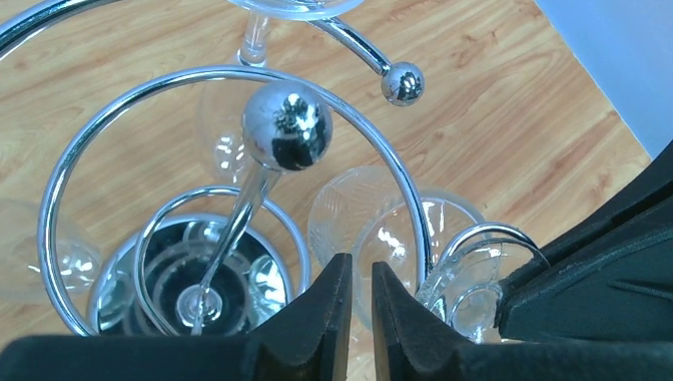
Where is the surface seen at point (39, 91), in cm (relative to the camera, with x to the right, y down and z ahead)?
(-22.8, -7.6, 34.9)

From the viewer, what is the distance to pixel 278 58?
0.421m

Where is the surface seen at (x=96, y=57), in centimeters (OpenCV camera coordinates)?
(-19.6, -10.8, 36.9)

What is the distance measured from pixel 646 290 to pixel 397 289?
8.2 centimetres

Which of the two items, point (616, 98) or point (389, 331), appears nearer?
point (389, 331)

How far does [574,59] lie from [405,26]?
0.816 ft

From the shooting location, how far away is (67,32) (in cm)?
36.8

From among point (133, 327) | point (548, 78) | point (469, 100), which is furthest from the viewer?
point (548, 78)

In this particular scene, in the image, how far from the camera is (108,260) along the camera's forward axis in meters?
0.321

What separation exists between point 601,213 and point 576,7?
580 millimetres

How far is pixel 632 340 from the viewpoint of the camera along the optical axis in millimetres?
134

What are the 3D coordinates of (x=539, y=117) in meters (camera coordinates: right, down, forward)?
(0.243, -0.087, 0.506)

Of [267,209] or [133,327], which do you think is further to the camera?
[267,209]

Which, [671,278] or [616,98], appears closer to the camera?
[671,278]

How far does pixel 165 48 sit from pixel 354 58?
17.6 centimetres

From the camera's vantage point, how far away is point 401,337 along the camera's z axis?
79mm

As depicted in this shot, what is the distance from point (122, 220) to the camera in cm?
33.9

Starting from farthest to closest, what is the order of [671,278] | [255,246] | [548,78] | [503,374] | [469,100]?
[548,78] → [469,100] → [255,246] → [671,278] → [503,374]

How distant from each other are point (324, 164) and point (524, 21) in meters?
0.346

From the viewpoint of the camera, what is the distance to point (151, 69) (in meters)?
0.381

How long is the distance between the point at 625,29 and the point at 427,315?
0.641 m

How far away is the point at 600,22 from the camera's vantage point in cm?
57.8

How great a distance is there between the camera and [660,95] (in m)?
0.566
